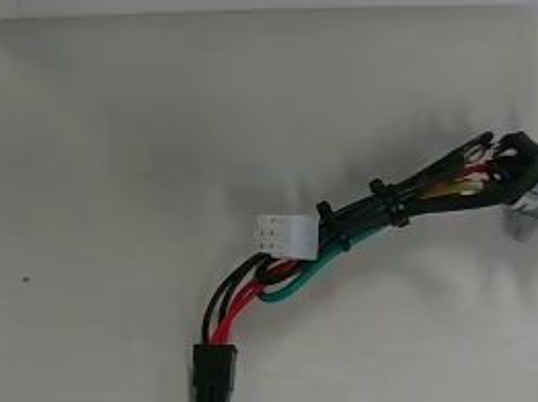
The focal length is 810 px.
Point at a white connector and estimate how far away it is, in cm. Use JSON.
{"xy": [274, 234], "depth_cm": 26.0}
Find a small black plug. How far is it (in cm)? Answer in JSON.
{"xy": [212, 376], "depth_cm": 27.2}
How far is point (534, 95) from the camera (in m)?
0.324
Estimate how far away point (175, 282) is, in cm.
29.3
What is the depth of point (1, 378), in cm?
27.9
